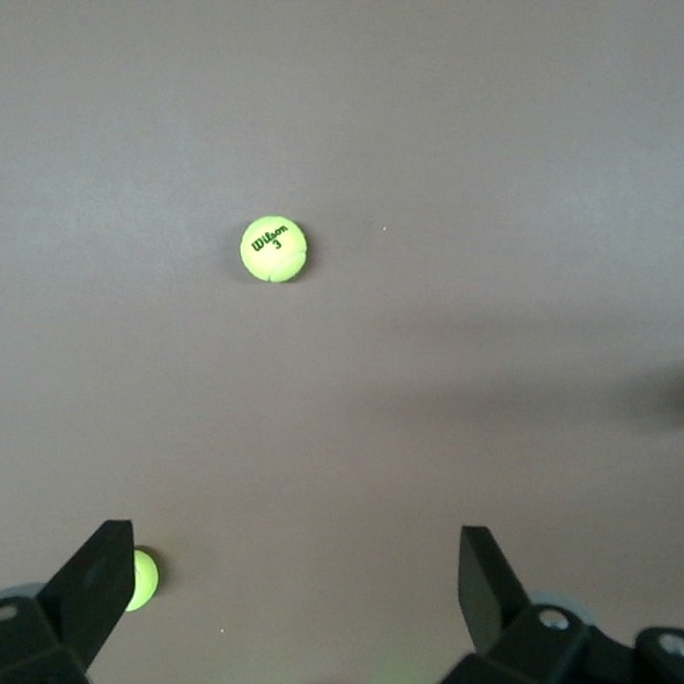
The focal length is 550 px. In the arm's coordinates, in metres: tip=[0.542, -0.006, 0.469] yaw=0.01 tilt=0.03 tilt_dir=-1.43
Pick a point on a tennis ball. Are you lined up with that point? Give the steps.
Tennis ball: at (272, 250)
Spot straight below the gripper: (322, 353)
Offset right in the image ≈ -0.046 m
Offset up in the image ≈ 0.114 m
Image right, in the arm's axes = (cos(yaw), sin(yaw)) = (cos(0.01), sin(0.01)) = (1.000, 0.010)
Image up, in the arm's axes = (-sin(yaw), cos(yaw)) = (-0.010, 1.000)
Move = offset right × image right + offset up × image up = -0.046 × (1.000, 0.010) + 0.114 × (-0.010, 1.000) = (-0.047, 0.114) m
Goal = tip + move = (0.542, -0.006) + (-0.047, 0.114) = (0.495, 0.108) m
Distance to move = √((-0.047)² + 0.114²) = 0.123 m
Lined up (within 0.02 m)? 0.123 ≥ 0.02, so no
